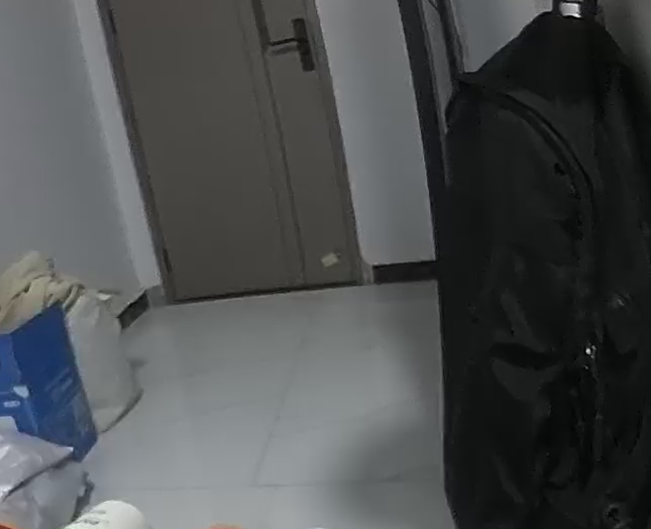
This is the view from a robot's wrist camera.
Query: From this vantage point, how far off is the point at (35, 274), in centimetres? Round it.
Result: 142
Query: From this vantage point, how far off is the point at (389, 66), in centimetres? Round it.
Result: 230
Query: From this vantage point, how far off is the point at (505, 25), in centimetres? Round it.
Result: 88
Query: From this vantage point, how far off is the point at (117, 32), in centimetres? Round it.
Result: 238
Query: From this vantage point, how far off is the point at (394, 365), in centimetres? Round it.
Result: 169
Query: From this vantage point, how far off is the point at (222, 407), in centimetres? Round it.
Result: 156
